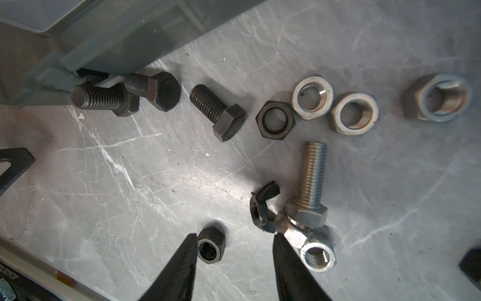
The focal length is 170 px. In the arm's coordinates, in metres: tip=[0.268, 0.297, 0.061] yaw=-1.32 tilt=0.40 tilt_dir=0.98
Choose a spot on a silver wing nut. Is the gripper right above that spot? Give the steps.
Silver wing nut: at (257, 211)
Where the gripper would land: (248, 203)
Offset right in the image: about 0.009 m
Offset up in the image: about -0.002 m
Image right, in the arm's axes = (cos(yaw), sin(yaw)) = (cos(-1.32), sin(-1.32)) = (0.248, -0.969)
Image up, in the arm's axes = (-sin(yaw), cos(yaw)) = (0.969, 0.248)
Move = offset right * image right + offset up * image up = 0.009 * (0.248, -0.969) + (-0.002) * (0.969, 0.248) = (0.000, -0.009) m
New position = tip + move = (0.268, 0.297) + (0.000, -0.009) = (0.268, 0.288) m
Length of the move = sqrt(0.000^2 + (-0.009)^2) = 0.009 m
Lined up (within 0.02 m)? 0.009 < 0.02, so yes
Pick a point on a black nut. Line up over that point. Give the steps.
Black nut: at (210, 246)
Where the gripper would land: (248, 203)
Offset right in the image: about -0.033 m
Offset up in the image: about -0.042 m
Image right, in the arm's axes = (cos(yaw), sin(yaw)) = (cos(-1.32), sin(-1.32)) = (0.248, -0.969)
Image up, in the arm's axes = (-sin(yaw), cos(yaw)) = (0.969, 0.248)
Move = offset right * image right + offset up * image up = -0.033 * (0.248, -0.969) + (-0.042) * (0.969, 0.248) = (-0.049, 0.022) m
New position = tip + move = (0.268, 0.297) + (-0.049, 0.022) = (0.219, 0.319) m
Length of the move = sqrt((-0.049)^2 + 0.022^2) = 0.054 m
Lined up before moving (within 0.02 m)? 0.054 >= 0.02, so no
